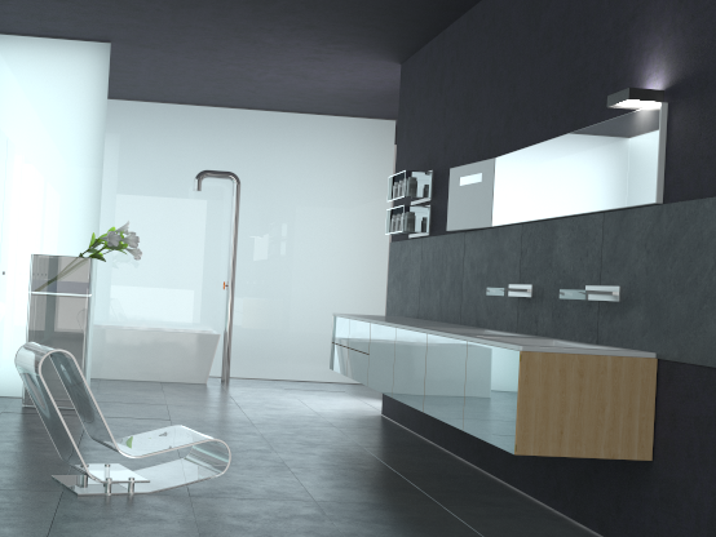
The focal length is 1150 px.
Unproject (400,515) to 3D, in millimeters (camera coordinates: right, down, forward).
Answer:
(244, 1466, 6836)

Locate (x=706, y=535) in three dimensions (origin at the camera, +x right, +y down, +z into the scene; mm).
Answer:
(1616, 1245, 5509)

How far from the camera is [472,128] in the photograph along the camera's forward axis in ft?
31.7

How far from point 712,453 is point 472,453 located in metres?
3.76

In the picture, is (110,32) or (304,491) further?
(110,32)

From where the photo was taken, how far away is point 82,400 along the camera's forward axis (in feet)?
22.9

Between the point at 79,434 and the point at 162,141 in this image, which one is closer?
the point at 79,434

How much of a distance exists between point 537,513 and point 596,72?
2.74 meters

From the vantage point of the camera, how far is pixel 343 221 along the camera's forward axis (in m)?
16.2

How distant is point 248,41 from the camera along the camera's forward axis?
11.6 metres

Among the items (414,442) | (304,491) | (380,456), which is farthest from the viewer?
(414,442)

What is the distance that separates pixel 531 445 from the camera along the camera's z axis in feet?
19.5

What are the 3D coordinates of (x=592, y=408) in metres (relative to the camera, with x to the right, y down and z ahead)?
(1.20, 0.72, 6.01)

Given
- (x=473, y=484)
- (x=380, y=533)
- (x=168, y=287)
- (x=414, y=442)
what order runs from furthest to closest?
(x=168, y=287)
(x=414, y=442)
(x=473, y=484)
(x=380, y=533)

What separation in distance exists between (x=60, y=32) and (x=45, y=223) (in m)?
1.97

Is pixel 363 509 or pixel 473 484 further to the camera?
pixel 473 484

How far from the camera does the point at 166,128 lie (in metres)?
15.8

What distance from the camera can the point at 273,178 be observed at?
16031 mm

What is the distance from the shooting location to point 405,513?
6930 millimetres

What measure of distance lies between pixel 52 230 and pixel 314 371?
5.42 m

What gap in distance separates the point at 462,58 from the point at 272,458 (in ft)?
12.8

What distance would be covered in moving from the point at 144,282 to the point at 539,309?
351 inches

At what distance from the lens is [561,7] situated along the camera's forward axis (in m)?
7.79
